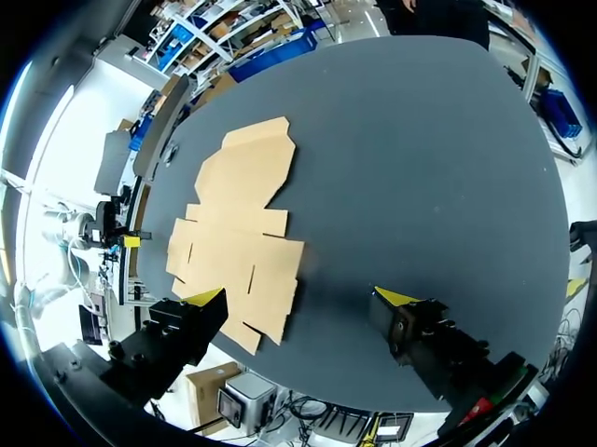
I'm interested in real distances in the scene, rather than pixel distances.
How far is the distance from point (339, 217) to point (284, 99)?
0.289 metres

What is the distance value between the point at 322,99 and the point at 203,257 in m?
0.372

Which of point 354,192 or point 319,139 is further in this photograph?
point 319,139

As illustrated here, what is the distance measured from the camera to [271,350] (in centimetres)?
23.4

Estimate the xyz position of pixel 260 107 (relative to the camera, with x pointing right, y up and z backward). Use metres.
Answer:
(-0.090, 0.265, -0.385)

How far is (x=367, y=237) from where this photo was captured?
8.43 inches

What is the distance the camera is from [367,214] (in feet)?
0.722

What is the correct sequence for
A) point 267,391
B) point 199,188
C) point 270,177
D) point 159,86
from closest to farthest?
point 270,177 → point 199,188 → point 267,391 → point 159,86

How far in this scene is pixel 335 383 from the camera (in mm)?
181

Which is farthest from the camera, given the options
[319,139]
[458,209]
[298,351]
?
[319,139]

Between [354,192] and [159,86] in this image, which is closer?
[354,192]

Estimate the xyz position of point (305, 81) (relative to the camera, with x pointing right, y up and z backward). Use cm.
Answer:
(1.1, 30.3, -33.9)

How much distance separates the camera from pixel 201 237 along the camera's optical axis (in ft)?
1.200

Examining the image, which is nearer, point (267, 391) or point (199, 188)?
point (199, 188)

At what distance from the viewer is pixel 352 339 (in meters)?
0.191

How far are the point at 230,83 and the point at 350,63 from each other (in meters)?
2.006

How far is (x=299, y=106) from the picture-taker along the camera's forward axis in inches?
12.67

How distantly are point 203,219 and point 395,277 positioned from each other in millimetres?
363

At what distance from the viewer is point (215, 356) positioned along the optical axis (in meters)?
1.232

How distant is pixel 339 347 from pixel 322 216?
0.165 m

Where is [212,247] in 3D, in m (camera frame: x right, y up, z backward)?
(-0.165, -0.044, -0.341)

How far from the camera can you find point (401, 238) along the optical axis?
0.194 m

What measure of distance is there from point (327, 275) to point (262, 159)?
22.3 cm
